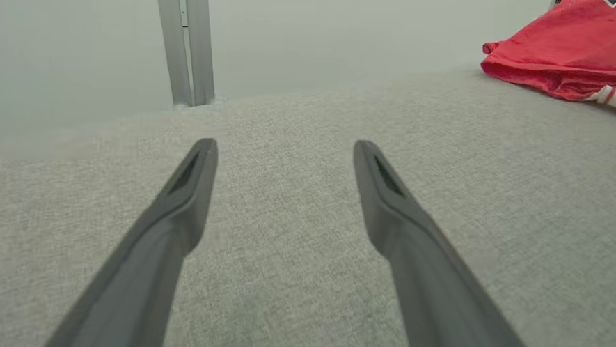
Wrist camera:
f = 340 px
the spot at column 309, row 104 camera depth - 31.3 cm
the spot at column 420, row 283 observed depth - 7.5 cm
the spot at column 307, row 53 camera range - 66.7 cm
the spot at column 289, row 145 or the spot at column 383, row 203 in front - the spot at column 383, row 203
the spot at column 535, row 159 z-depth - 24.9 cm
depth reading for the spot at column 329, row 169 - 21.9 cm
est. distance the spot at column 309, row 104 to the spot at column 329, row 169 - 11.3 cm
